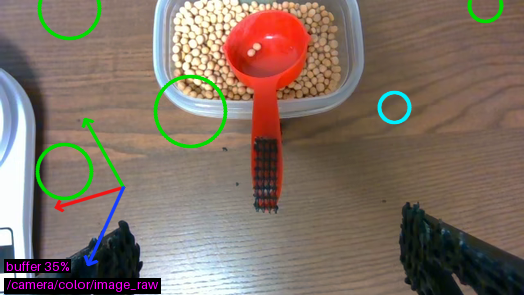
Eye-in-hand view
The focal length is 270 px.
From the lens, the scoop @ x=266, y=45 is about 231 millimeters away.
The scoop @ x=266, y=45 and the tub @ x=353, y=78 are 80 millimeters apart.
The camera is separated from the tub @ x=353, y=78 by 200 millimeters.
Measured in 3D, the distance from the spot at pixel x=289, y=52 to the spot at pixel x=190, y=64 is 84 millimeters.
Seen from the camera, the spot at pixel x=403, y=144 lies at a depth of 270 millimeters.
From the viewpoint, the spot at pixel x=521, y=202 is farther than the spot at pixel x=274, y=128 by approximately 85 millimeters.
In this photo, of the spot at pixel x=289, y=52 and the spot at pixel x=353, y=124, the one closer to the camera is the spot at pixel x=289, y=52.
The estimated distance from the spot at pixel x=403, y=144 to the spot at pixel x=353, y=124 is 55 millimeters.
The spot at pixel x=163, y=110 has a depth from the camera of 265 millimeters.
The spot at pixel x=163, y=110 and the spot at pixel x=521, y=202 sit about 372 millimeters from each other.
